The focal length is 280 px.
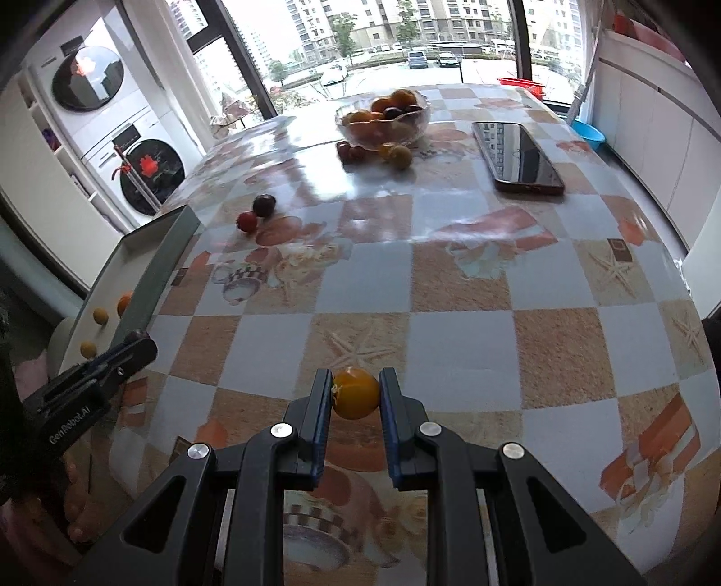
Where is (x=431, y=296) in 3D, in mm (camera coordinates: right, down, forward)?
(50, -7, 173)

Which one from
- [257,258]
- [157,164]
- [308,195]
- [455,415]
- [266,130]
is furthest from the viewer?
[157,164]

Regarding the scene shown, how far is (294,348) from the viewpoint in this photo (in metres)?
0.18

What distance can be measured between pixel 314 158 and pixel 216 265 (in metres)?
0.20

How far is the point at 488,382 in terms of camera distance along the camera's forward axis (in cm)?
13.4

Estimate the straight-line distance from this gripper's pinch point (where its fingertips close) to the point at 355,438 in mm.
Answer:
35

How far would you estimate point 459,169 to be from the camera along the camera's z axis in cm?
24.2

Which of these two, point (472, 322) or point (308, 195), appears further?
point (308, 195)

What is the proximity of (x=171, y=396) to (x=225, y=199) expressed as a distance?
28.6 cm

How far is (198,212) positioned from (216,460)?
405 mm

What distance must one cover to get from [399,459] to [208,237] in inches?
12.96

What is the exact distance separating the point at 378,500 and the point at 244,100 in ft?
6.33

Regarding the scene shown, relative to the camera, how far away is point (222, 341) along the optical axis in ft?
0.67

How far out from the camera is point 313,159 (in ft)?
1.10

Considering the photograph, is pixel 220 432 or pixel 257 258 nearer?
pixel 220 432

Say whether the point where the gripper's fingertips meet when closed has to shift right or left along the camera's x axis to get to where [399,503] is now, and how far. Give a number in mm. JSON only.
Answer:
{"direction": "right", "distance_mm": 21}

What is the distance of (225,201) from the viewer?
1.140 ft

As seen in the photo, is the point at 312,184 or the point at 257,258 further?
the point at 312,184

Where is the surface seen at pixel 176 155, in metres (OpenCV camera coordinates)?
(-1.113, -0.963, 1.290)

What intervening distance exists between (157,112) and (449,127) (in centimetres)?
186.2

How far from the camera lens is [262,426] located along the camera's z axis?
6.09 inches

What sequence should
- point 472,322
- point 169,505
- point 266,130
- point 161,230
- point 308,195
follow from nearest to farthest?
point 169,505, point 472,322, point 308,195, point 161,230, point 266,130

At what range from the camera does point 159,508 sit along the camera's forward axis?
0.04m

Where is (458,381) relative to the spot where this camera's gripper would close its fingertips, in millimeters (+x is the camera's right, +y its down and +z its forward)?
(56, 3, 10)

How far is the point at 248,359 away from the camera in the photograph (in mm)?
186

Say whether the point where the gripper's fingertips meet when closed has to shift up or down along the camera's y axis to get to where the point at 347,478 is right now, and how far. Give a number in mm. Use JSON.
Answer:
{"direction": "down", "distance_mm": 53}

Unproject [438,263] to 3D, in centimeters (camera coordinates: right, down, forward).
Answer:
(6.0, -3.1, 18.6)
